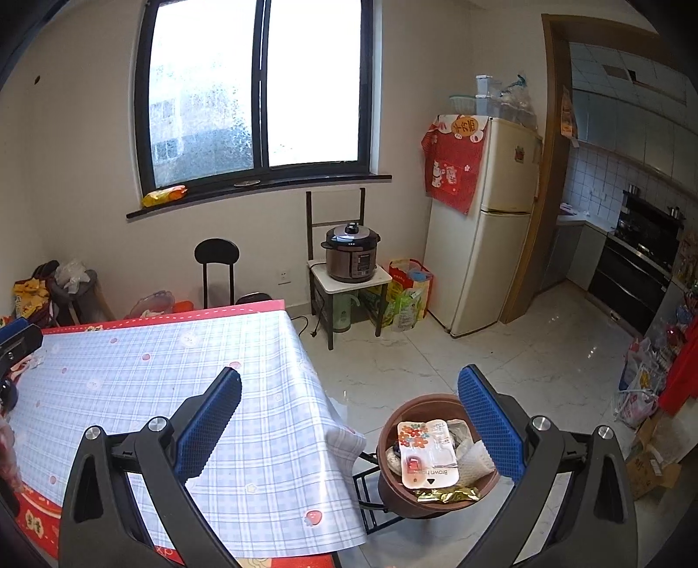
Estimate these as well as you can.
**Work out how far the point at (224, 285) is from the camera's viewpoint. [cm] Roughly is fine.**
Looks like 152cm.

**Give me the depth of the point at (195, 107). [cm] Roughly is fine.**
Close to 104cm.

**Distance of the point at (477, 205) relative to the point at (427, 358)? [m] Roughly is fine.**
~0.93m

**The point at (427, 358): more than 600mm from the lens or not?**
Yes.

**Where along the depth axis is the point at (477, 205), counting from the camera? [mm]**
Around 1253mm.

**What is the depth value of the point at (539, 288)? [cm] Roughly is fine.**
Looks like 210cm.

